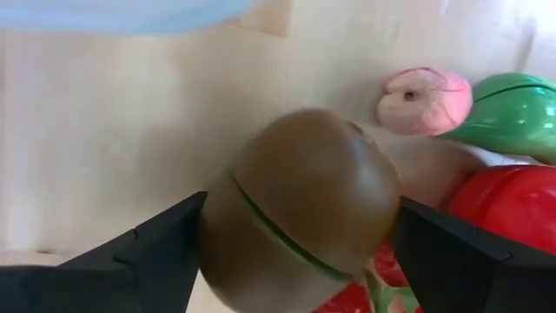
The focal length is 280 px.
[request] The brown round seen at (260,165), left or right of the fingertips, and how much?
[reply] 1.6cm to the left.
